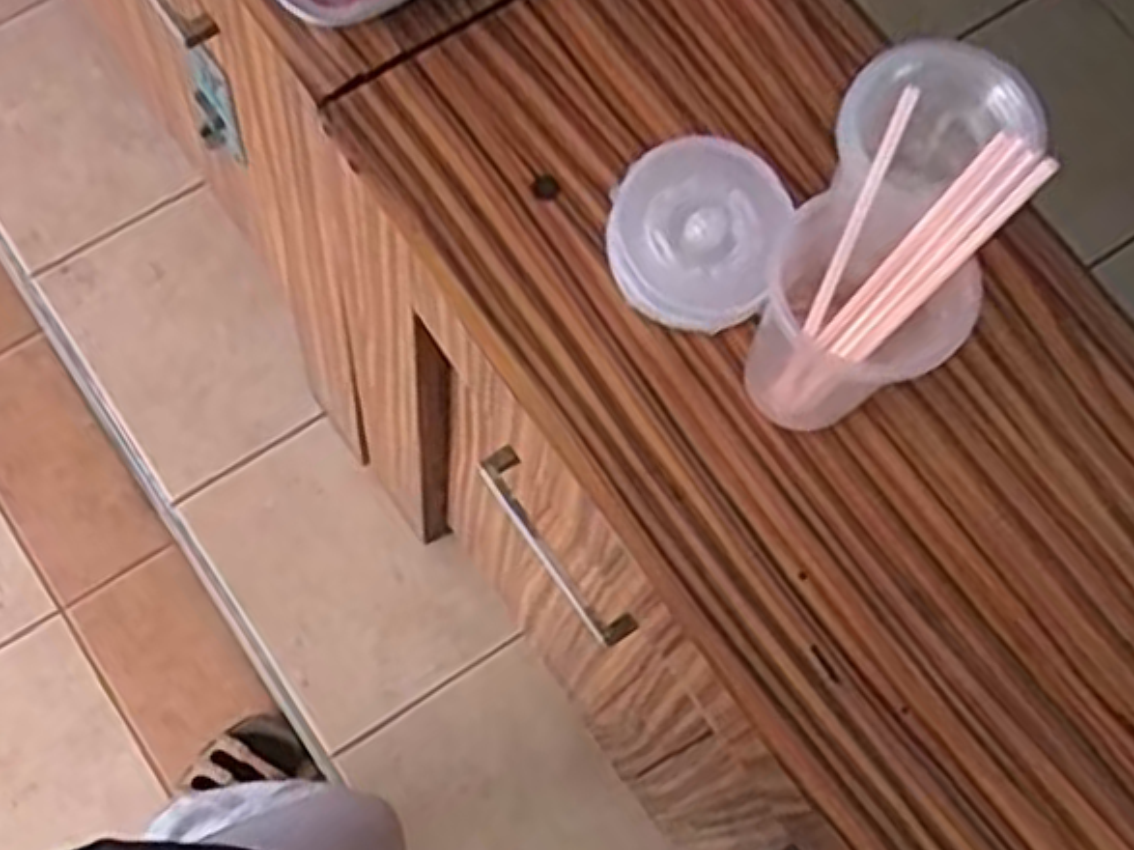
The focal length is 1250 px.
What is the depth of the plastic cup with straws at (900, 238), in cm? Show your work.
Edge pixels: (980, 50), (790, 430)
Physical size ≈ 19.7 cm
Apparent size = sqrt((980 - 790)^2 + (430 - 50)^2) = 425 px
Depth = focal length * physical size / apparent size = 1250 * 19.7 / 425 = 57.9 cm
